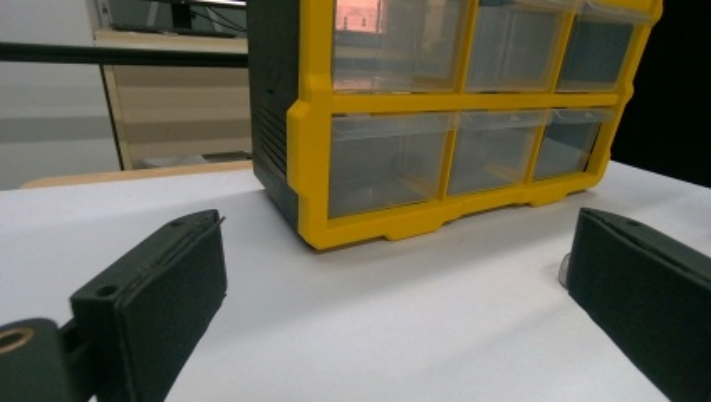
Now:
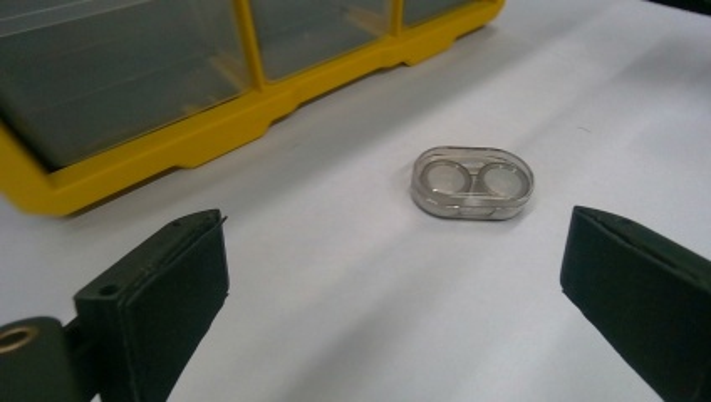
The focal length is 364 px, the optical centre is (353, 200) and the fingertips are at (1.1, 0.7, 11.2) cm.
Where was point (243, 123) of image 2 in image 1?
[429, 218]
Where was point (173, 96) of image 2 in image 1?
[380, 194]
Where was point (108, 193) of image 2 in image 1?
[347, 241]
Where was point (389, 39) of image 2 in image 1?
[522, 185]
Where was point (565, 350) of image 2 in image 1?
out of view
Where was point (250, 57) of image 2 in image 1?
[443, 178]
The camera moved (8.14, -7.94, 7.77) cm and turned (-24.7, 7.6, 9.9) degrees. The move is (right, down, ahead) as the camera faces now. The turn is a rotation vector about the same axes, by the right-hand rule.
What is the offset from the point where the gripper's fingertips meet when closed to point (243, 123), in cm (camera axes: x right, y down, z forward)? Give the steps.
Match in image 1: (429, 218)
Lens distortion: small
Corrected for the turn = (429, 218) rotated by (24.7, -7.6, -9.9) degrees = (371, 45)
Shift in x = 371 - 243 = 128 px
Pixels from centre = 371 - 353 = 18 px
Depth = (focal length * move right - pixels from centre * move ahead) / shift = (364 * 8.14 - 18 * 7.77) / 128 = (2962.96 - 139.86) / 128 = 2823.1 / 128 = 22.1 cm
Right of the camera = (x - centre x) * depth / focal length = (243 - 353) * 22.1 / 364 = -6.7 cm
Down from the camera = (y - centre y) * depth / focal length = (123 - 200) * 22.1 / 364 = -4.7 cm
Offset = (right, down, depth) - fingertips = (-6.7, -4.7, 22.1) - (1.1, 0.7, 11.2) = (-7.8, -5.4, 10.9) cm
Between the fingers? no
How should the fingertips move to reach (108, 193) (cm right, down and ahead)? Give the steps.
Match in image 1: (347, 241)
Lens distortion: small
Corrected for the turn = (347, 241) rotated by (24.7, -7.6, -9.9) degrees = (290, 85)
Shift in x = 290 - 108 = 182 px
Pixels from centre = 290 - 353 = -63 px
Depth = (focal length * move right - pixels from centre * move ahead) / shift = (364 * 8.14 - (-63) * 7.77) / 182 = (2962.96 - (-489.51)) / 182 = 3452.47 / 182 = 19.0 cm
Right of the camera ~ -13.0 cm
Down from the camera ~ -0.4 cm
Offset = (right, down, depth) - fingertips = (-13.0, -0.4, 19.0) - (1.1, 0.7, 11.2) = (-14.1, -1.1, 7.8) cm
Between the fingers? no
